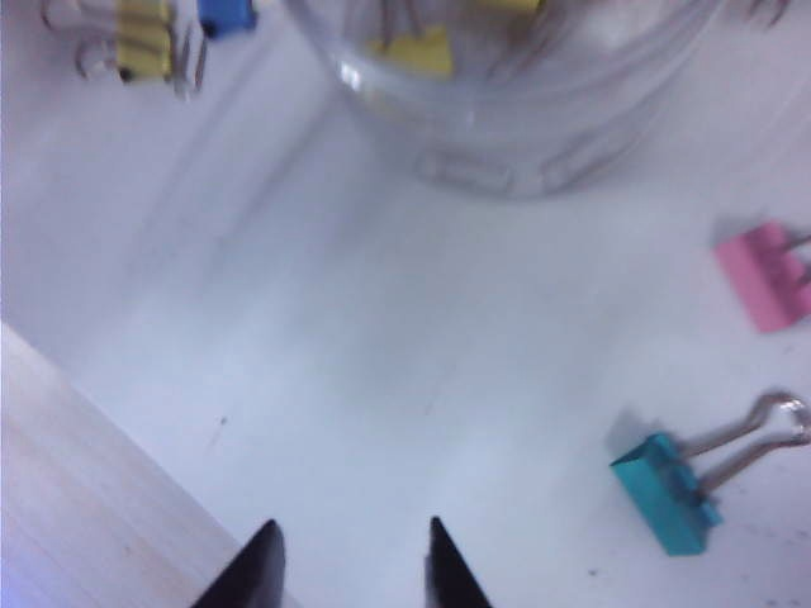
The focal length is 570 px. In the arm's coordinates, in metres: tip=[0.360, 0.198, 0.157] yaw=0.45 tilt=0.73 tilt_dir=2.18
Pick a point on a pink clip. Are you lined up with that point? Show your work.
Pink clip: pixel (767, 278)
Going straight down, the gripper lands at: (415, 475)
Error right in the image ≈ 0.089 m
Error up in the image ≈ 0.053 m
Image right, in the arm's axes = (cos(yaw), sin(yaw)) = (cos(0.45), sin(0.45)) = (0.900, 0.435)
Image up, in the arm's axes = (-sin(yaw), cos(yaw)) = (-0.435, 0.900)
Move = error right × image right + error up × image up = 0.089 × (0.900, 0.435) + 0.053 × (-0.435, 0.900) = (0.057, 0.086) m
Target = tip + move = (0.360, 0.198) + (0.057, 0.086) = (0.417, 0.284) m
Distance to move = √(0.057² + 0.086²) = 0.103 m
Lined up (within 0.02 m)? 0.103 ≥ 0.02, so no
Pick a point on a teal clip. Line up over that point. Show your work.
Teal clip: pixel (665, 495)
Going straight down, the gripper lands at: (415, 475)
Error right in the image ≈ 0.062 m
Error up in the image ≈ 0.000 m
Image right, in the arm's axes = (cos(yaw), sin(yaw)) = (cos(0.45), sin(0.45)) = (0.900, 0.435)
Image up, in the arm's axes = (-sin(yaw), cos(yaw)) = (-0.435, 0.900)
Move = error right × image right + error up × image up = 0.062 × (0.900, 0.435) + 0.000 × (-0.435, 0.900) = (0.056, 0.027) m
Target = tip + move = (0.360, 0.198) + (0.056, 0.027) = (0.416, 0.225) m
Distance to move = √(0.056² + 0.027²) = 0.062 m
Already lined up (within 0.02 m)? 0.062 ≥ 0.02, so no
